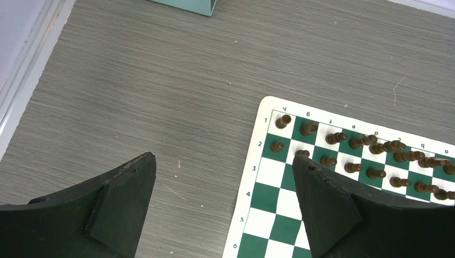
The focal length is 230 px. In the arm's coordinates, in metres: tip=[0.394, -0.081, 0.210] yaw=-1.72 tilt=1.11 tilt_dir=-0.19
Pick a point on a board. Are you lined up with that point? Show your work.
Board: pixel (268, 235)
Spot straight below the gripper: (216, 173)
Error right in the picture ≈ 0.072 m
Error up in the picture ≈ -0.084 m
Picture right, in the arm's axes = (cos(yaw), sin(yaw)) = (cos(-1.72), sin(-1.72)) = (-0.149, -0.989)
Picture up, in the arm's axes = (-sin(yaw), cos(yaw)) = (0.989, -0.149)
Move = error right × picture right + error up × picture up = 0.072 × (-0.149, -0.989) + (-0.084) × (0.989, -0.149) = (-0.094, -0.059) m
New position = tip + move = (0.394, -0.081) + (-0.094, -0.059) = (0.300, -0.140) m
Length of the move = √((-0.094)² + (-0.059)²) = 0.111 m
Lined up (within 0.02 m)? 0.111 ≥ 0.02, so no
